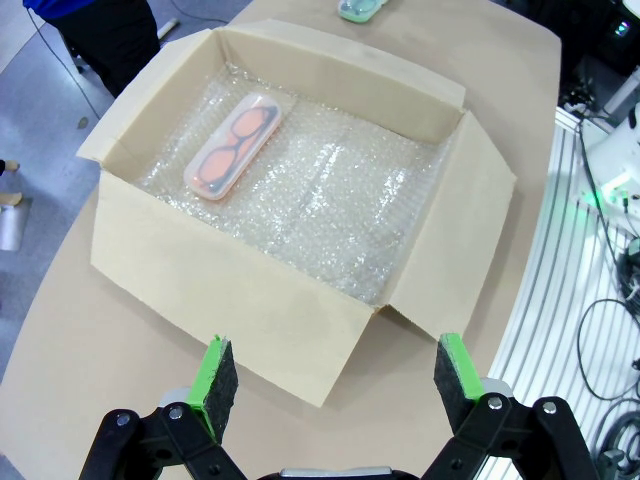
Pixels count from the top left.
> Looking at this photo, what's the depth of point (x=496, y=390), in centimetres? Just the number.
10.0
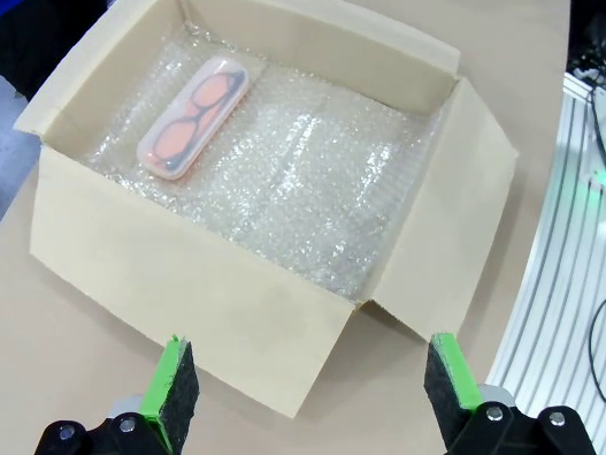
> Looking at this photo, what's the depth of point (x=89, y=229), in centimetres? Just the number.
36.5
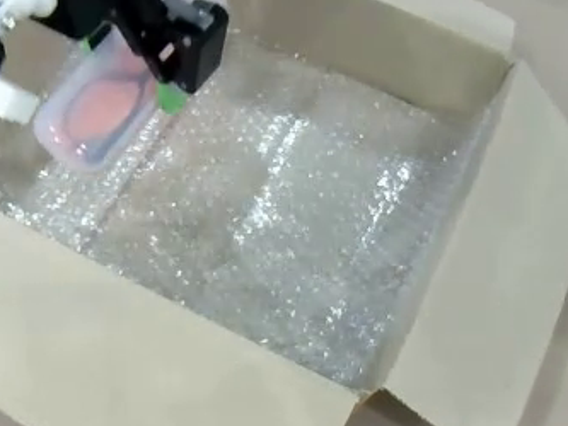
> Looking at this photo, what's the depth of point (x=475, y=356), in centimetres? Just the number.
33.6
